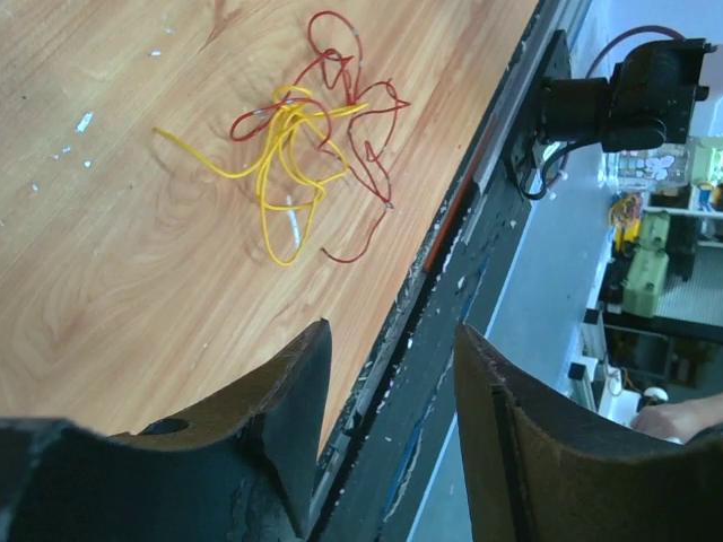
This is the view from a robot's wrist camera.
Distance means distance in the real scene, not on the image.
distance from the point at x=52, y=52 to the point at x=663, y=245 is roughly 180.2 in
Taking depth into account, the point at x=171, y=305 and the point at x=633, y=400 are 41.7 in apart.
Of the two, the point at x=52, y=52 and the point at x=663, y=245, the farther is the point at x=663, y=245.
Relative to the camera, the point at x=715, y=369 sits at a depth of 142.6 in.
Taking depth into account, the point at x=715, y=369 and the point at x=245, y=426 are 180.5 in apart.
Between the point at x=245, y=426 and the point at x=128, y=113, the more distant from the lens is the point at x=128, y=113.
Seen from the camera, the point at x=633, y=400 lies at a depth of 39.2 in.
